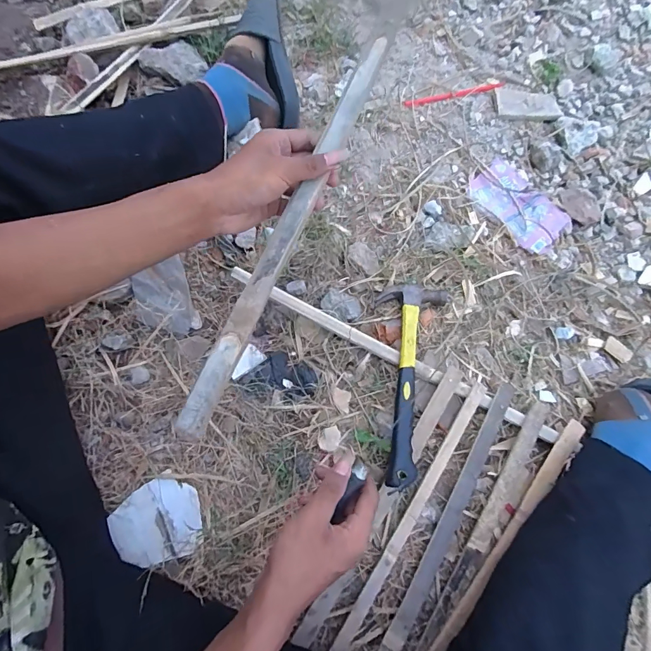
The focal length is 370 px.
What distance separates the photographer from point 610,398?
0.478 meters

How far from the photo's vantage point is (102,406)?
0.487 m

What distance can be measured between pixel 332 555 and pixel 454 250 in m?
0.438

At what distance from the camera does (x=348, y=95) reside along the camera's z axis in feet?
1.230

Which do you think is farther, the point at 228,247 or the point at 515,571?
the point at 228,247

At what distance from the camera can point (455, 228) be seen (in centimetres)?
57.2

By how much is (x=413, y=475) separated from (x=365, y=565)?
126 mm

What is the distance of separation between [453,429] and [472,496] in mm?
84

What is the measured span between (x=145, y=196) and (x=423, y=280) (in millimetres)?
381

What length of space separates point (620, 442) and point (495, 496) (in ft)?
0.503

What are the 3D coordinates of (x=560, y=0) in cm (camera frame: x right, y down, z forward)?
(43.6, -60.3, 69.5)

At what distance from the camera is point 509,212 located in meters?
0.590

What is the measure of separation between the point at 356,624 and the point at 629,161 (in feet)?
2.623

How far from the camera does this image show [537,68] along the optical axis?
67.3cm

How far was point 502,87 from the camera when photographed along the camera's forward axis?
662mm

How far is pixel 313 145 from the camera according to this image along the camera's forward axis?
0.371 meters

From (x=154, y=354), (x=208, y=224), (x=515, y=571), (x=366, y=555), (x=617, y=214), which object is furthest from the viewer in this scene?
(x=617, y=214)

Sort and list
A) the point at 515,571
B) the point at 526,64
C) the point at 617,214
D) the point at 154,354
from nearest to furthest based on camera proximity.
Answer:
1. the point at 515,571
2. the point at 154,354
3. the point at 617,214
4. the point at 526,64

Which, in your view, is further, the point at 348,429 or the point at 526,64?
the point at 526,64

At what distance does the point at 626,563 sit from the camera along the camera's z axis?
36.7 cm

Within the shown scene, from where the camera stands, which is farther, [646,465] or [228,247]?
[228,247]

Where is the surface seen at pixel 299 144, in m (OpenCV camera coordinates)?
(-0.026, -0.176, 0.364)

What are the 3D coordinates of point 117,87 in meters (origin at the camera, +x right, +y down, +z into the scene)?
(-0.351, -0.401, 0.632)
